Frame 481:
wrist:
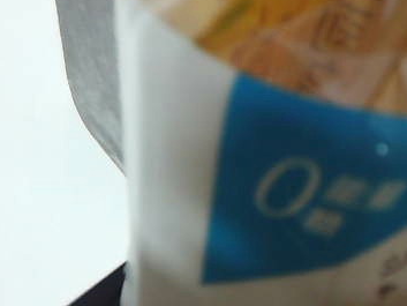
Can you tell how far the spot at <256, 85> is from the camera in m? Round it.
0.19 m.
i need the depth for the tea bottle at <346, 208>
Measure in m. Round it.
Estimated at 0.07 m.
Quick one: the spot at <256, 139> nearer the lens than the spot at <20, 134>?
Yes.
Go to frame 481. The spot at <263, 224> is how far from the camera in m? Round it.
0.07 m, roughly.
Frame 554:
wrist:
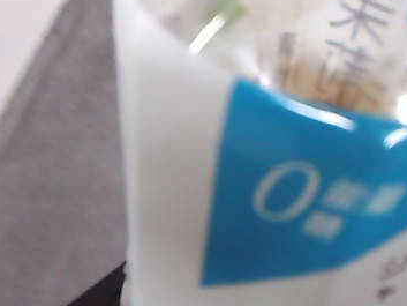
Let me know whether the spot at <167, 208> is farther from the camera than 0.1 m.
No.
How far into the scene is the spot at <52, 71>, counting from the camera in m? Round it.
I'd estimate 0.72 m.
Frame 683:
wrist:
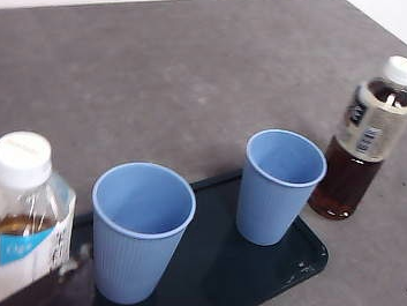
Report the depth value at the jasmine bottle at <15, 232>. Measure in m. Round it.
I'd say 0.32 m.
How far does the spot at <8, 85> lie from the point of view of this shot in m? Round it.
Estimated at 0.69 m.
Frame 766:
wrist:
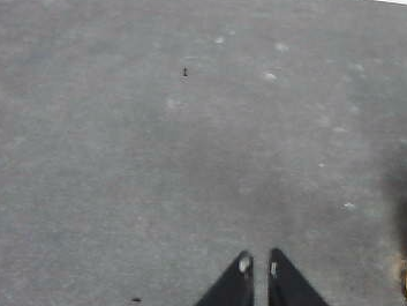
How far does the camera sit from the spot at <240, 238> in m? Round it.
The depth is 0.30 m.
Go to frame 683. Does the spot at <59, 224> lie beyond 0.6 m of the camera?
No.
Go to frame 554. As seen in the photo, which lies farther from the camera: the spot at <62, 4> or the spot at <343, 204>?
I think the spot at <62, 4>.
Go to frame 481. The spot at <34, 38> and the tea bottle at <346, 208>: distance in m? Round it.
It's about 0.69 m.
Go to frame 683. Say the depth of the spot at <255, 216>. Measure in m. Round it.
The spot at <255, 216> sits about 0.54 m away.
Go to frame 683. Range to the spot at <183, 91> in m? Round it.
Approximately 0.77 m.
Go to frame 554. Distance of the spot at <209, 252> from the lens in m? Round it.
0.06 m from the camera.
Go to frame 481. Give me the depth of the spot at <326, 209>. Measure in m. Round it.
I'd say 0.06 m.
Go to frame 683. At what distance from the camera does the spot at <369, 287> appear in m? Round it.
I'd estimate 0.56 m.
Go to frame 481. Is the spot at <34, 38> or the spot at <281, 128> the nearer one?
The nearer one is the spot at <281, 128>.
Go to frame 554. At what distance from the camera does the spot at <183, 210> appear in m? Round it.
The depth is 0.06 m.
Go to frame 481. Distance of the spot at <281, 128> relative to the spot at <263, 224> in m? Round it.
Best guess: 0.07 m.
